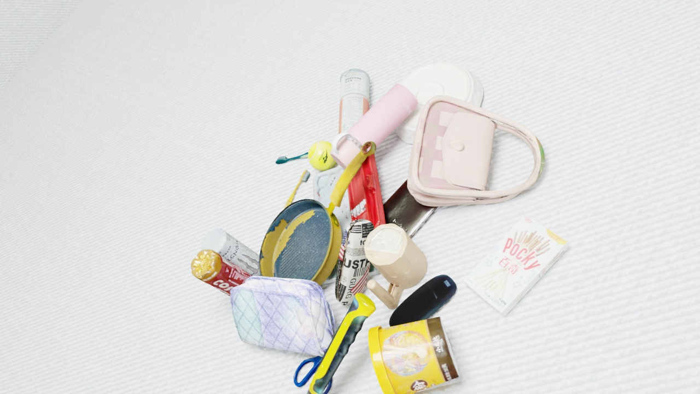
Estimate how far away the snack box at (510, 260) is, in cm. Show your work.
Opposite edges: (549, 229), (483, 299)
Physical span across the line of sight ≈ 15.8 cm
Span in pixels = √((549 − 483)² + (299 − 229)²) = 96 px
Focal length ≈ 500 px
Distance = focal length × physical span ÷ span in pixels = 500 × 15.8 ÷ 96 = 82.3 cm
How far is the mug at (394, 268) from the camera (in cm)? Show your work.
Opposite edges: (368, 235), (418, 283)
Physical span across the line of sight ≈ 12.2 cm
Span in pixels = √((418 − 368)² + (283 − 235)²) = 69 px
Distance = focal length × physical span ÷ span in pixels = 500 × 12.2 ÷ 69 = 88.4 cm
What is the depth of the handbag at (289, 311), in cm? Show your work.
Opposite edges: (232, 315), (332, 315)
Physical span across the line of sight ≈ 18.1 cm
Span in pixels = 332 − 232 = 100 px
Distance = focal length × physical span ÷ span in pixels = 500 × 18.1 ÷ 100 = 90.5 cm
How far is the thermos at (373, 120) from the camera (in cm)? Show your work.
Opposite edges: (335, 161), (412, 93)
Physical span across the line of sight ≈ 20.5 cm
Span in pixels = √((412 − 335)² + (161 − 93)²) = 103 px
Distance = focal length × physical span ÷ span in pixels = 500 × 20.5 ÷ 103 = 99.5 cm
